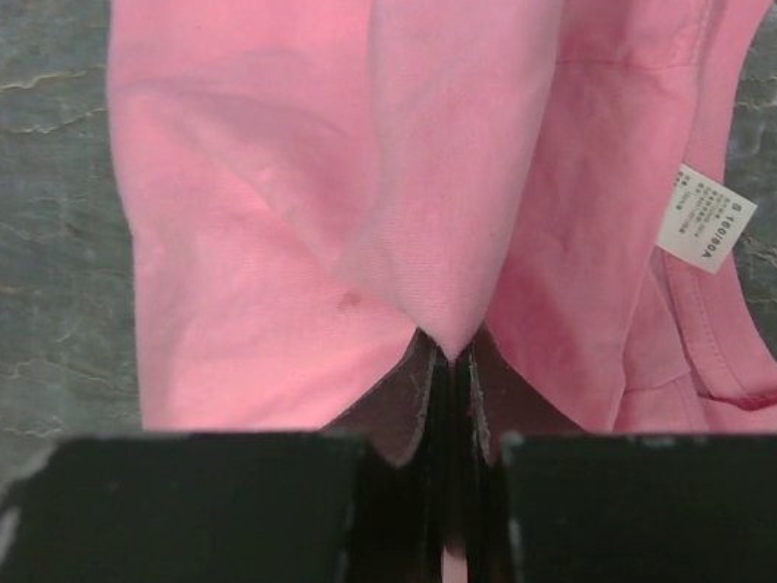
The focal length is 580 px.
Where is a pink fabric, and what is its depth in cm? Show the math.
Location: (350, 143)
Edges: (115, 160), (723, 160)
Size in pixels = 723 - 115 = 608 px
Physical size ≈ 22.1 cm
Depth = focal length * physical size / size in pixels = 580 * 22.1 / 608 = 21.1 cm
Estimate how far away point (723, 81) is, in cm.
20.4
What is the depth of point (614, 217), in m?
0.19
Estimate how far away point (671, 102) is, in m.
0.19
